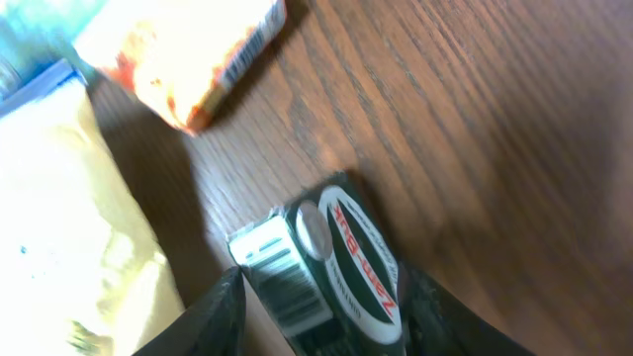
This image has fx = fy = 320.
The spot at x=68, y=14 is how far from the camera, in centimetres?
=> ~13.3 cm
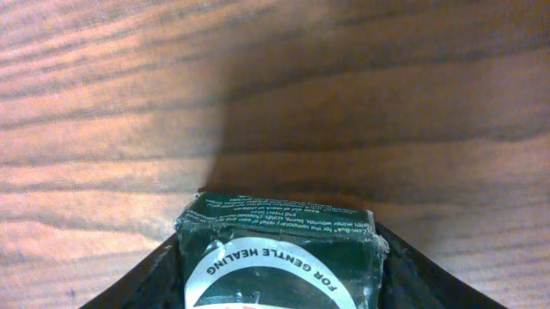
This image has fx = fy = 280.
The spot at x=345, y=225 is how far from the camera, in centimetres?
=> ~7.9 cm
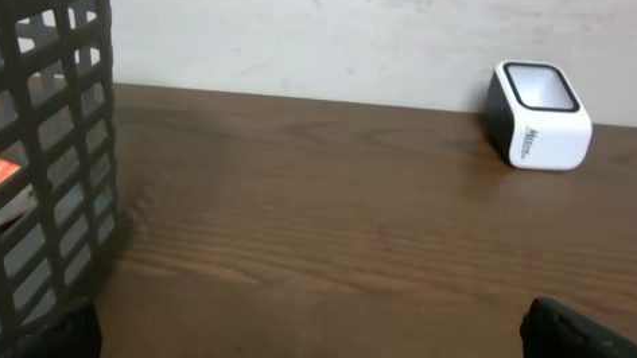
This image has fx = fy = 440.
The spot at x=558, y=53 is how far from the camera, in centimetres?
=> ~56.7 cm
